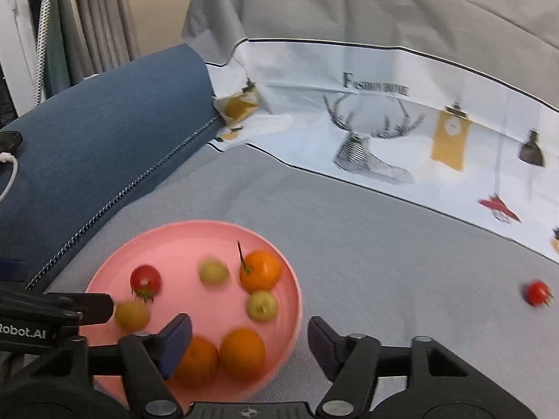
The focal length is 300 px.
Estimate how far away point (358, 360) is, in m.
0.08
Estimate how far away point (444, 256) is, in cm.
29.4
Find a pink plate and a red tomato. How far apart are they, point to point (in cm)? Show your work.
Pink plate: at (173, 248), depth ≈ 30.8 cm
Red tomato: at (144, 278), depth ≈ 26.6 cm
Offset in the image plane ≈ 3.2 cm
Depth offset = 30.8 - 26.6 = 4.2 cm
Total distance = √(offset in the image plane² + depth offset²) = √(3.2² + 4.2²) = 5.3 cm
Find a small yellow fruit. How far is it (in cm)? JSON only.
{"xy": [131, 315], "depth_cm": 24.4}
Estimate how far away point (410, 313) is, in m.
0.25
